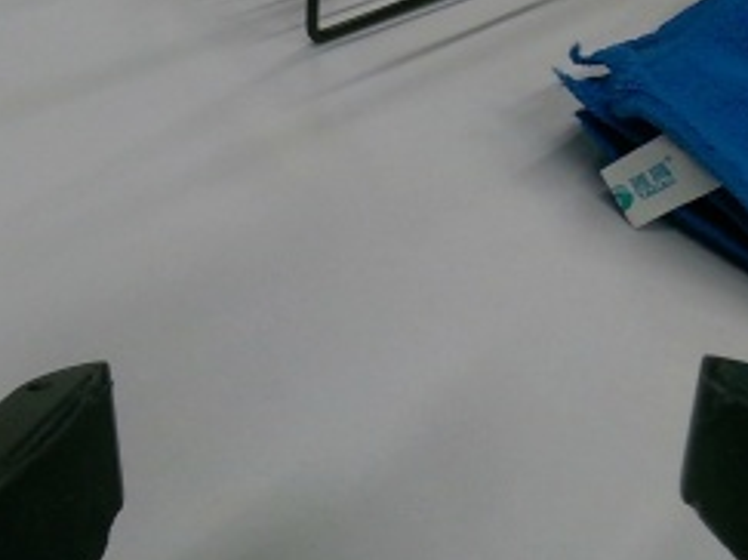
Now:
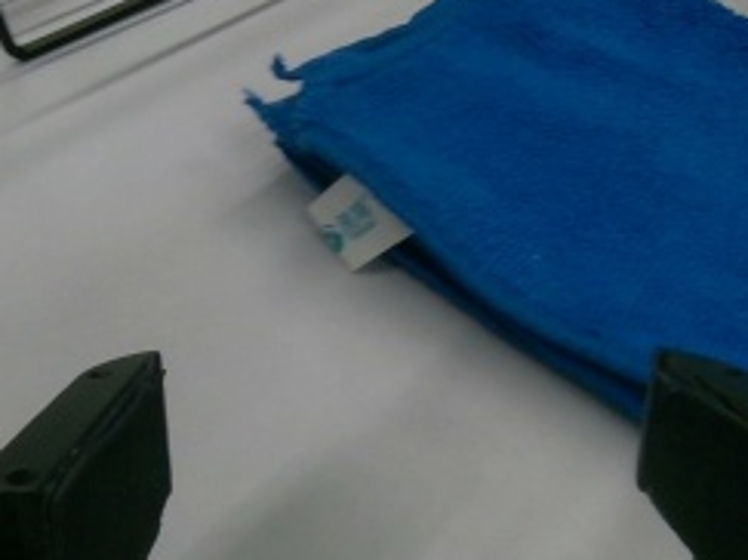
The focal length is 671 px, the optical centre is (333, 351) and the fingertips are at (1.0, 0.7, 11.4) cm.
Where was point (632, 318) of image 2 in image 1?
out of view
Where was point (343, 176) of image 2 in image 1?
[655, 138]
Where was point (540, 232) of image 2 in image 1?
out of view
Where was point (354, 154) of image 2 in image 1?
[673, 119]
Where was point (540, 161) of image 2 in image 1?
out of view
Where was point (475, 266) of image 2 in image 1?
out of view
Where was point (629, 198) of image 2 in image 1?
out of view
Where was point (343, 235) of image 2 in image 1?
[633, 195]
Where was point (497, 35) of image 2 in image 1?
[736, 46]
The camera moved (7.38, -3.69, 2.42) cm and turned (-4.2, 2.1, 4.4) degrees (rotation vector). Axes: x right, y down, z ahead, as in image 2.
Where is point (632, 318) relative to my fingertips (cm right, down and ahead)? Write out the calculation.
In image 1: out of view, so can't triangulate
Estimated depth: about 15.3 cm
Right of the camera = (x - centre x) * depth / focal length = (632 - 333) * 15.3 / 671 = 6.8 cm
Down from the camera = (y - centre y) * depth / focal length = (318 - 351) * 15.3 / 671 = -0.8 cm
Offset = (right, down, depth) - fingertips = (6.8, -0.8, 15.3) - (1.0, 0.7, 11.4) = (5.8, -1.5, 3.9) cm
Between the fingers? no
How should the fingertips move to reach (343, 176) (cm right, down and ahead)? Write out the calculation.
In image 1: (655, 138)
Lens distortion: small
Without the rotation = (655, 138) rotated by (4.2, -2.1, -4.4) degrees = (614, 63)
Shift in x = 614 - 343 = 271 px
Pixels from centre = 614 - 333 = 281 px
Depth = (focal length * move right - pixels from centre * move ahead) / shift = (671 * 7.38 - 281 * 2.42) / 271 = (4951.98 - 680.02) / 271 = 4271.96 / 271 = 15.8 cm
Right of the camera = (x - centre x) * depth / focal length = (343 - 333) * 15.8 / 671 = 0.2 cm
Down from the camera = (y - centre y) * depth / focal length = (176 - 351) * 15.8 / 671 = -4.1 cm
Offset = (right, down, depth) - fingertips = (0.2, -4.1, 15.8) - (1.0, 0.7, 11.4) = (-0.8, -4.8, 4.4) cm
Between the fingers? no
